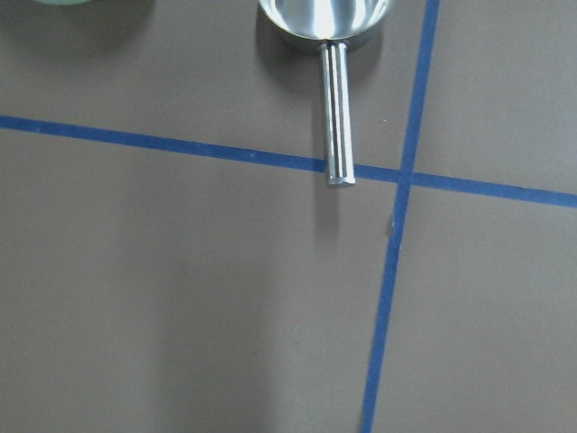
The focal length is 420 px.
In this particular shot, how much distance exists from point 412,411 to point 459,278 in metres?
0.109

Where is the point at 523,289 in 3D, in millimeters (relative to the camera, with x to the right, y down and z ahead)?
(179, 57, 318)

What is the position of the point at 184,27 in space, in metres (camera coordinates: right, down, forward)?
(-0.082, -0.145, 0.323)

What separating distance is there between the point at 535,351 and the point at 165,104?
34.3 cm

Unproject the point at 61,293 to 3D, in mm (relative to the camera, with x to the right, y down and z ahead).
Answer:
(-179, 62, 328)

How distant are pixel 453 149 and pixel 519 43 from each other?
3.73 inches

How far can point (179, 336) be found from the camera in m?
0.325

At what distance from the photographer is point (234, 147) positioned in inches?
12.70

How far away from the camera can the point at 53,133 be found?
1.071 feet

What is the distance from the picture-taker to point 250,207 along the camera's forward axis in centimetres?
32.3

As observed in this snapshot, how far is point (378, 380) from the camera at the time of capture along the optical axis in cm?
32.2

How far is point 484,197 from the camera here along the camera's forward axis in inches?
12.53

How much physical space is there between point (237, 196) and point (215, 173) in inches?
0.95

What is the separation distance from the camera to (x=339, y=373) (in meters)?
0.322

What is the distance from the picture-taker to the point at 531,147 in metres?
0.317

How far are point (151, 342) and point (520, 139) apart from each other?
1.067ft

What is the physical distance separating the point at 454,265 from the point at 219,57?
0.242 meters

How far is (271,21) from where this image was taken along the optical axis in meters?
0.294
